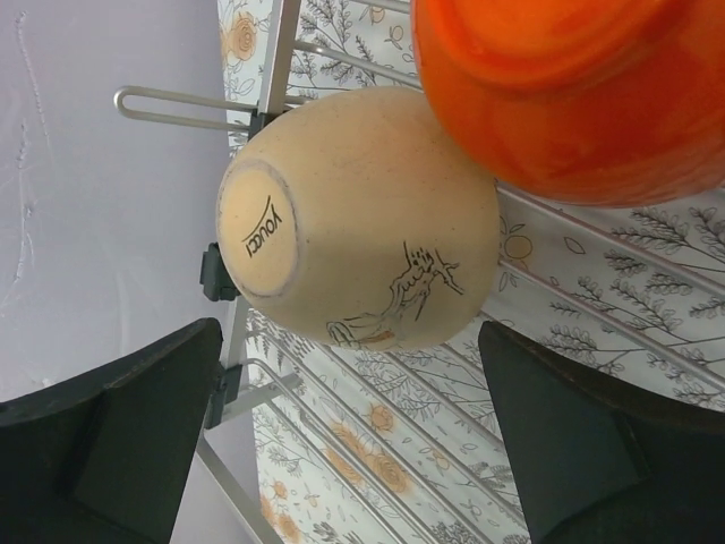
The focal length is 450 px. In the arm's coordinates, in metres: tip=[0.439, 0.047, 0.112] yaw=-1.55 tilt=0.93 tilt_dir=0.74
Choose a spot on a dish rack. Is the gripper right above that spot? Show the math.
Dish rack: at (232, 402)
Going straight down, the gripper lands at: (352, 328)
Gap right in the image ~ -0.142 m
Gap up in the image ~ -0.097 m
Image right, in the arm's axes = (cos(yaw), sin(yaw)) = (cos(-1.55), sin(-1.55)) = (0.021, -1.000)
Image up, in the arm's axes = (-sin(yaw), cos(yaw)) = (1.000, 0.021)
Move = gap right * image right + gap up * image up = -0.142 * (0.021, -1.000) + (-0.097) * (1.000, 0.021) = (-0.100, 0.140) m
Target = tip + move = (0.439, 0.047) + (-0.100, 0.140) = (0.339, 0.187) m
Length of the move = sqrt((-0.100)**2 + 0.140**2) = 0.172 m
Lined up (within 0.02 m)? 0.172 >= 0.02, so no
